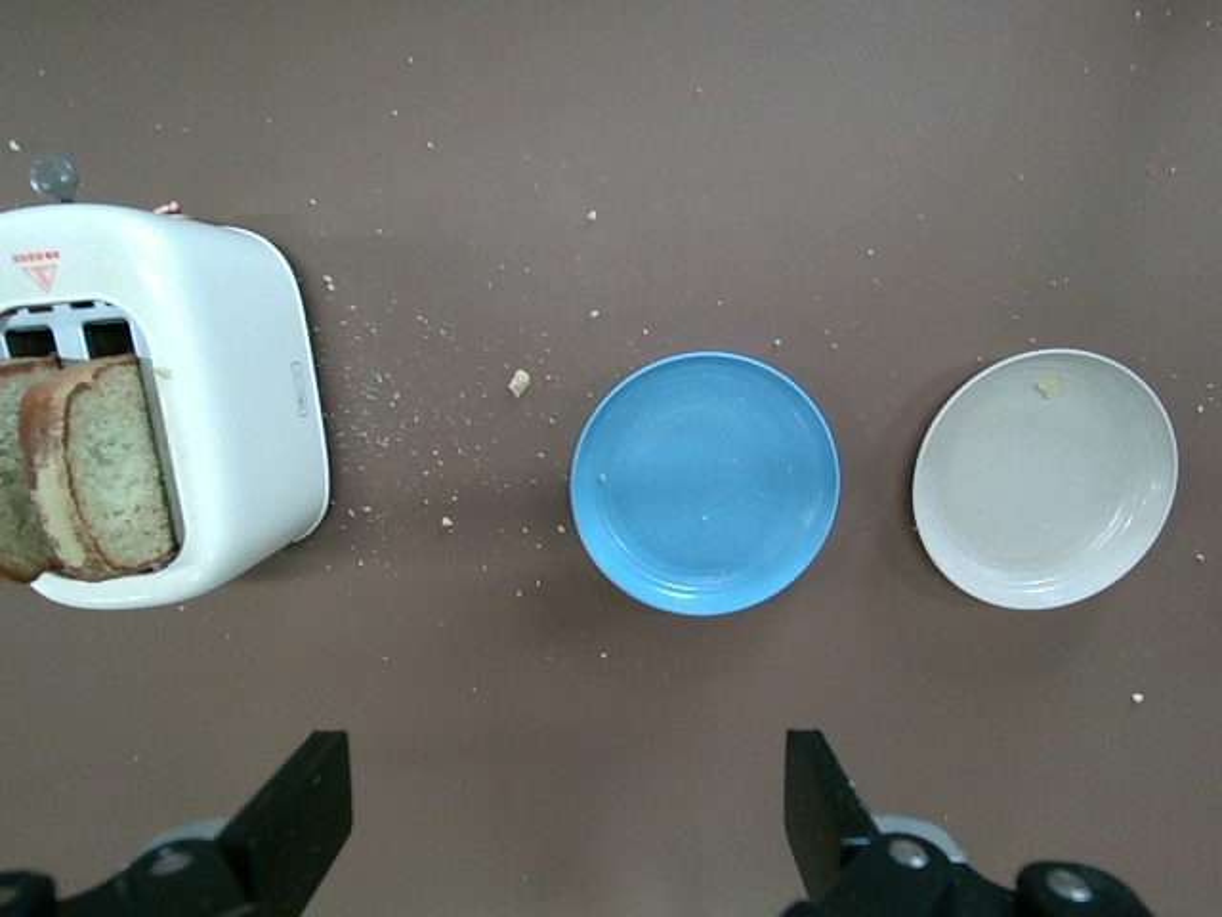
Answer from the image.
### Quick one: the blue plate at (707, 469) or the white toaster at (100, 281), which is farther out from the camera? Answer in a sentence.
Of the white toaster at (100, 281) and the blue plate at (707, 469), the more remote from the camera is the blue plate.

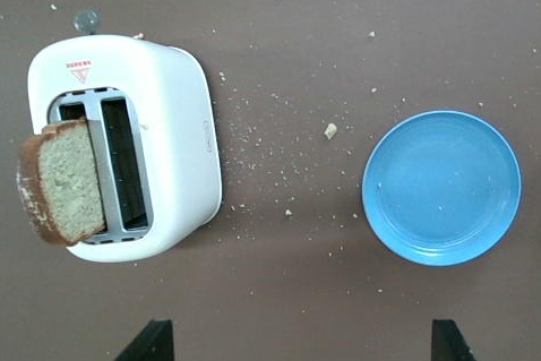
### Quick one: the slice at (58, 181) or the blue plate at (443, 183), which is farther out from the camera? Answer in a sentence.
Of the blue plate at (443, 183) and the slice at (58, 181), the more remote from the camera is the blue plate.

